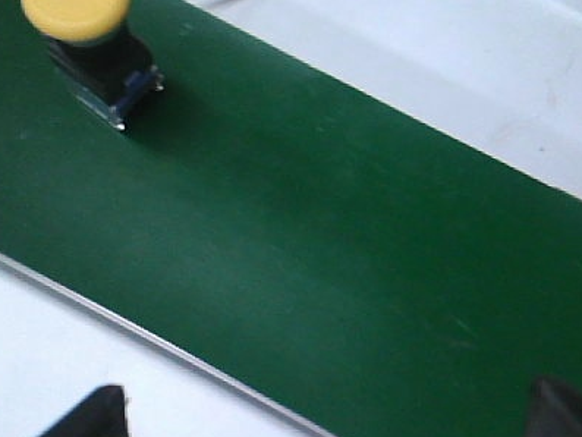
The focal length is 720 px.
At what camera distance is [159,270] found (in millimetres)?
313

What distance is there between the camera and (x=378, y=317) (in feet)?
1.02

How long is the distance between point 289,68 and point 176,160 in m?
0.07

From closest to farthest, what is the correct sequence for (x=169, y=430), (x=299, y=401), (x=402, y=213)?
(x=299, y=401) → (x=402, y=213) → (x=169, y=430)

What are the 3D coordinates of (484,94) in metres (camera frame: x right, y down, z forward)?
(0.115, -0.074, 0.428)

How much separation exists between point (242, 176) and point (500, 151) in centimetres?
16.7

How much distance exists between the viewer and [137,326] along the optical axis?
30.6 centimetres

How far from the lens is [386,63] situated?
0.43 metres

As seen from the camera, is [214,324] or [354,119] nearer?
[214,324]

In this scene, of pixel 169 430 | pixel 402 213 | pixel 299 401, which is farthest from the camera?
pixel 169 430

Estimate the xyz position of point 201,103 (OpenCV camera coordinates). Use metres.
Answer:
(-0.041, -0.053, 0.339)

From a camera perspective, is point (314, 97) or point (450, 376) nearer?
point (450, 376)

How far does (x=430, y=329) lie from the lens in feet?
1.02

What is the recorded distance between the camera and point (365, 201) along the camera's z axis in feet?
1.07

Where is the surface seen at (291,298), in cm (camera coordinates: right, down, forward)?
(0.0, 3.5, 31.1)

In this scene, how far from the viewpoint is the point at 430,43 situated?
44.2 centimetres

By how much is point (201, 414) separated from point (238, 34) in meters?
0.19

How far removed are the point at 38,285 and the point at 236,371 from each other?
0.14 metres

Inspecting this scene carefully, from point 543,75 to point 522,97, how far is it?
22 millimetres

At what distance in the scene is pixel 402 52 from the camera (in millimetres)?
435

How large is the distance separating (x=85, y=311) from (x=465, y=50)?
26.8 cm

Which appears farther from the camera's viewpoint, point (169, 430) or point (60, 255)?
point (169, 430)

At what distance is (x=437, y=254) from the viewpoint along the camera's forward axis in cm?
32.1
